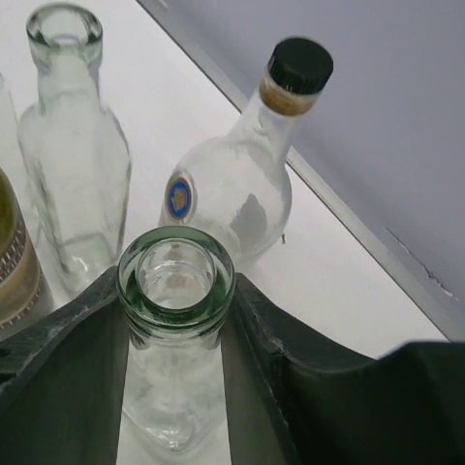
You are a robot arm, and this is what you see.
**Ignore everything else; how wide is the black cap near (x=301, y=65)? Report lengths in mm. A rough figure will do.**
27

